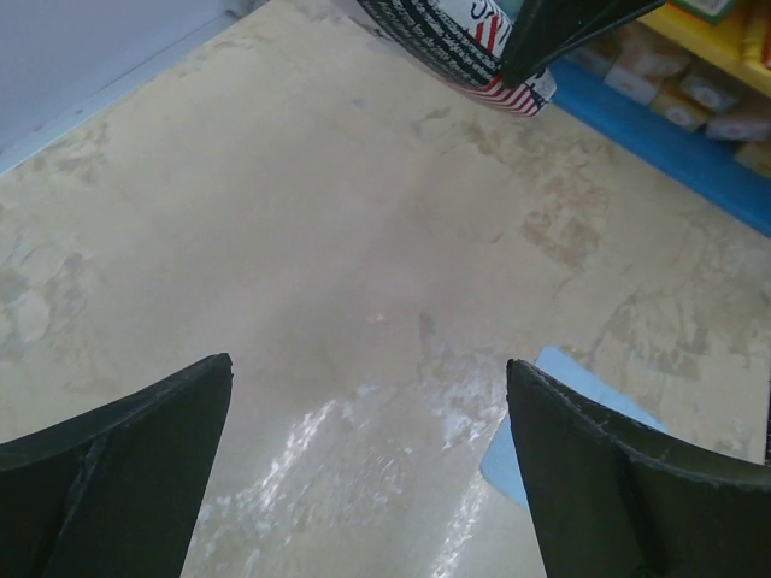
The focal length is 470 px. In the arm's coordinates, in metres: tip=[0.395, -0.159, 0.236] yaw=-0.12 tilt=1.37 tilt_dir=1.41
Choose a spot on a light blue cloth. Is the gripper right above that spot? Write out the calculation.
Light blue cloth: at (499, 466)
Going straight down, the gripper lands at: (324, 479)
Offset right in the image ≈ 0.136 m
Offset up in the image ≈ 0.013 m
Image right, in the arm's axes = (cos(yaw), sin(yaw)) = (cos(-0.12), sin(-0.12)) = (0.993, -0.120)
Image up, in the arm's axes = (-sin(yaw), cos(yaw)) = (0.120, 0.993)
Move = offset right × image right + offset up × image up = 0.136 × (0.993, -0.120) + 0.013 × (0.120, 0.993) = (0.137, -0.003) m
Goal = tip + move = (0.395, -0.159) + (0.137, -0.003) = (0.532, -0.162) m
Length of the move = √(0.137² + (-0.003)²) = 0.137 m
Lined up (within 0.02 m)? 0.137 ≥ 0.02, so no
